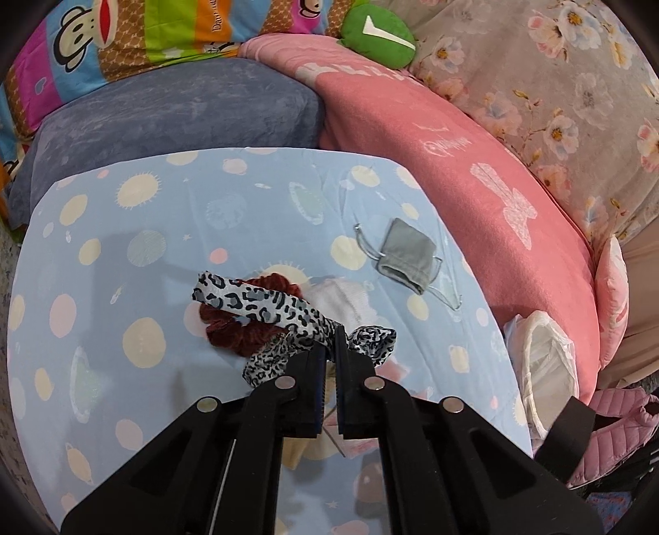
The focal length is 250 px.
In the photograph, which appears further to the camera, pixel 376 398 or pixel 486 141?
pixel 486 141

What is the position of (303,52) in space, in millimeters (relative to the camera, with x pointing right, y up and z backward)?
(-83, 672, -577)

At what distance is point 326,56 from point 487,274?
30.86 inches

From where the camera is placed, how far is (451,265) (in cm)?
35.2

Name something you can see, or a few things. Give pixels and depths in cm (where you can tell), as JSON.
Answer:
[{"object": "dark red scrunchie", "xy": [241, 329], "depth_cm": 19.7}, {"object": "blue planet-print sheet", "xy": [165, 231], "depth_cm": 23.4}, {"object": "leopard-print ribbon", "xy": [264, 303]}, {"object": "white sock", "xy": [342, 303], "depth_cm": 22.3}]

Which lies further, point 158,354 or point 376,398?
point 158,354

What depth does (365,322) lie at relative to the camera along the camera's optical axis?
8.85 inches

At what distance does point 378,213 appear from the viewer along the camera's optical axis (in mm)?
351

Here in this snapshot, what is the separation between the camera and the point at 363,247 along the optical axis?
30.8 cm

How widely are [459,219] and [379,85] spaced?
45.9 cm

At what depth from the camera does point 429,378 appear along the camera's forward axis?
0.814ft

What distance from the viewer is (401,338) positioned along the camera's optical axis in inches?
10.36

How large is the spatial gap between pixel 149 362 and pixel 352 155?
1.381 feet

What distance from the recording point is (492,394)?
0.262 meters

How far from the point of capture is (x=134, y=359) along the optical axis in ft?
0.541

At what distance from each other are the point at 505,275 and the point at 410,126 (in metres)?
0.374

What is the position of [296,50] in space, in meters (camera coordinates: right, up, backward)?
(-0.106, 0.678, -0.572)
